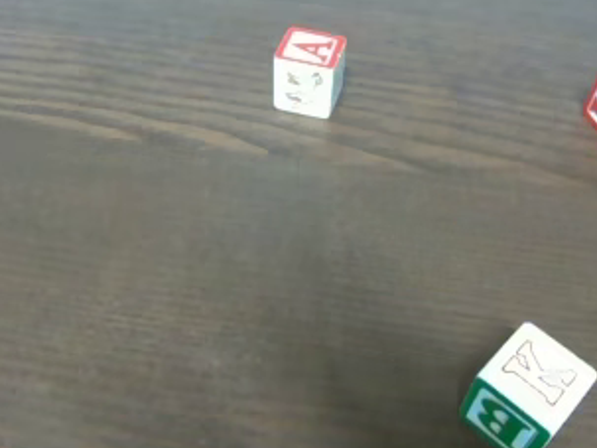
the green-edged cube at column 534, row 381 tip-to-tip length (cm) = 4
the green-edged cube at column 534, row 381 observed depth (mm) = 206
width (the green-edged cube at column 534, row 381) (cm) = 3
